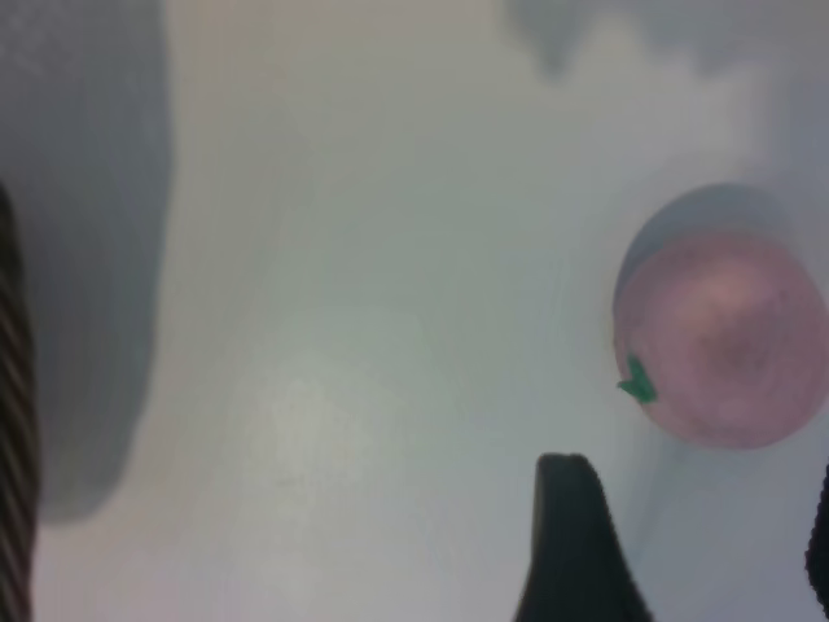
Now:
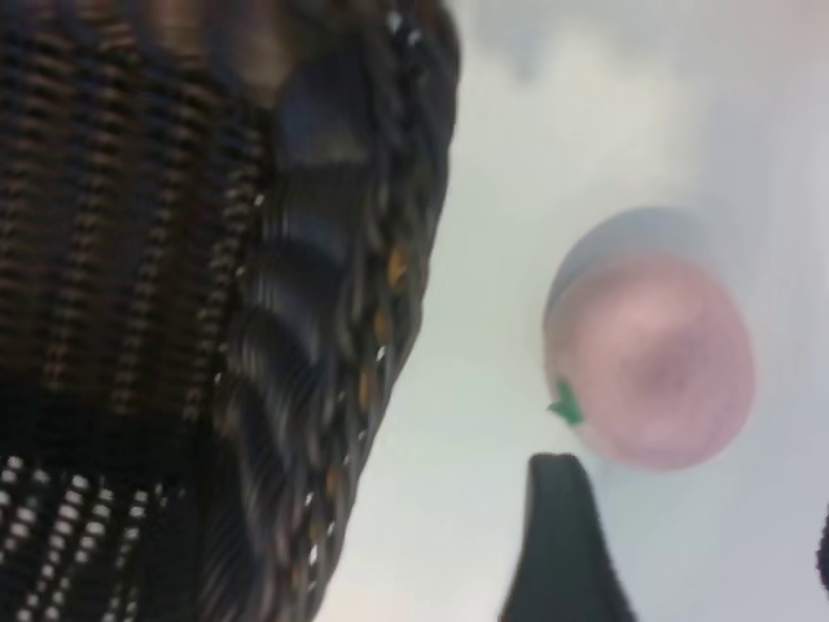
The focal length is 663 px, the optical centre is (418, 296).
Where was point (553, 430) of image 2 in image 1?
[621, 410]
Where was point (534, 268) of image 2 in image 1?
[603, 247]
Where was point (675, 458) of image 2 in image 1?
[752, 437]
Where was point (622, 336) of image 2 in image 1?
[697, 313]
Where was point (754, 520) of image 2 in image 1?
out of view
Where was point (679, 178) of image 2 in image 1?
[755, 153]
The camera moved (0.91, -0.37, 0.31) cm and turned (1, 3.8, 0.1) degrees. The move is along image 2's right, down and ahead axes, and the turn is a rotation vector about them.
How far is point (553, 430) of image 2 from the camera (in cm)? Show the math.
Same point in image 1: (621, 410)
Lens distortion: small
With the camera's turn undone = (621, 410) rotated by (-1, -3.8, -0.1) degrees = (575, 419)
Parallax in x = 575 − 553 = 22 px
Pixels from centre = 575 − 418 = 157 px
Depth = (focal length × move right − pixels from centre × move ahead) ÷ parallax = (663 × 0.91 − 157 × 0.31) ÷ 22 = (603.33 − 48.67) ÷ 22 = 554.66 ÷ 22 = 25.2 cm
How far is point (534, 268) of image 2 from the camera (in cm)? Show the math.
Same point in image 1: (603, 247)
Lens distortion: small
With the camera's turn undone = (603, 247) rotated by (-1, -3.8, -0.1) degrees = (556, 259)
Parallax in x = 556 − 534 = 22 px
Pixels from centre = 556 − 418 = 138 px
Depth = (focal length × move right − pixels from centre × move ahead) ÷ parallax = (663 × 0.91 − 138 × 0.31) ÷ 22 = (603.33 − 42.78) ÷ 22 = 560.55 ÷ 22 = 25.5 cm
